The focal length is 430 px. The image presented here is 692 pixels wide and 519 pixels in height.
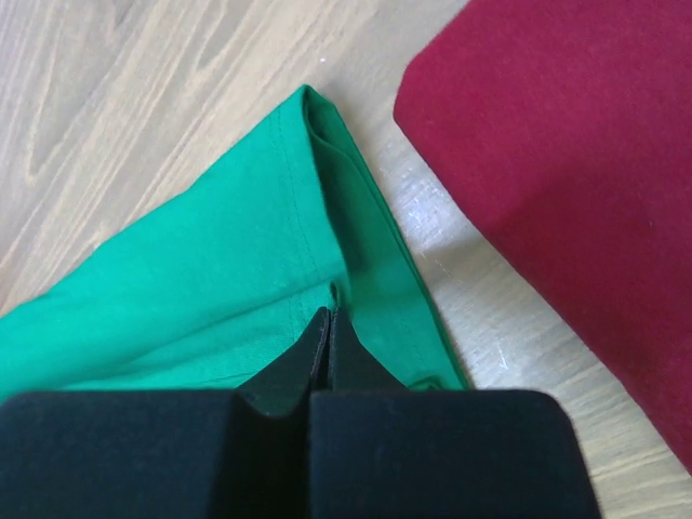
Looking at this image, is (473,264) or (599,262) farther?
(473,264)

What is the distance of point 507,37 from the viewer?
11.0 cm

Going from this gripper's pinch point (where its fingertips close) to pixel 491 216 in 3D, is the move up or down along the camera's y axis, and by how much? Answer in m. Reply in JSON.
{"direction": "up", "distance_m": 0.033}

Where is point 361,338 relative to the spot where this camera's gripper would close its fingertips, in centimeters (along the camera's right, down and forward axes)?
(1.2, 1.7, 5.2)

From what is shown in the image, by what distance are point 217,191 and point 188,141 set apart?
0.037 metres

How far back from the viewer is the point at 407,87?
0.437 feet

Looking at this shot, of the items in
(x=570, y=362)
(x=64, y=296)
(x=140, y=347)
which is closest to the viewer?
(x=570, y=362)

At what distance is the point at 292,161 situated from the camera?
18.7cm

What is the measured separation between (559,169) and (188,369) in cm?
22.7

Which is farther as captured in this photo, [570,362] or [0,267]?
[0,267]

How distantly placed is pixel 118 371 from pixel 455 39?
0.939ft

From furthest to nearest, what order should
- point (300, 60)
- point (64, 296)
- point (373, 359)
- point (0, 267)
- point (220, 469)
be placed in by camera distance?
point (0, 267) > point (64, 296) > point (300, 60) > point (373, 359) > point (220, 469)

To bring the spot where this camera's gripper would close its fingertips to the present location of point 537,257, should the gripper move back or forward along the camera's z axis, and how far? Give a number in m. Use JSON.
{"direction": "back", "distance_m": 0.028}

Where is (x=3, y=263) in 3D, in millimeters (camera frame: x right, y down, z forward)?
(-277, 1, 336)

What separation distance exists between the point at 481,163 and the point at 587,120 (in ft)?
0.093

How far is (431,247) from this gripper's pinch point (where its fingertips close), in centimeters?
5.8

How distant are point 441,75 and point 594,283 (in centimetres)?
7.2

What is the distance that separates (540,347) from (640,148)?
0.094 metres

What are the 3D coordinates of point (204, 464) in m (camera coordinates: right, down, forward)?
(-0.011, 0.015, 0.032)

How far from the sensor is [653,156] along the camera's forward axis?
98 mm

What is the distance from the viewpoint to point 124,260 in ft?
0.851

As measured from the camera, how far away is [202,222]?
22.4 centimetres

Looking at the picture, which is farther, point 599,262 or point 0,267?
point 0,267

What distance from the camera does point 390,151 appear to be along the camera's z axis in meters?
0.178

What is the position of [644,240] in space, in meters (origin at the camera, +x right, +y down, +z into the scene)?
(0.071, -0.005, 0.101)

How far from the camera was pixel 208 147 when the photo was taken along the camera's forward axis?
0.220 meters

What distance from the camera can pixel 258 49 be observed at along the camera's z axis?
195 mm
